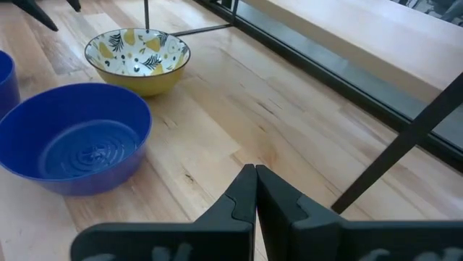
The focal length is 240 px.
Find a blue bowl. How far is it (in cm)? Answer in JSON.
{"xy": [74, 131], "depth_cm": 24.9}
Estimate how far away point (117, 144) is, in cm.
25.1
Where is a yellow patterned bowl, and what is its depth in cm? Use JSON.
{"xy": [139, 57], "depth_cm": 33.4}
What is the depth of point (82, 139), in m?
0.246
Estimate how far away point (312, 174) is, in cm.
26.5
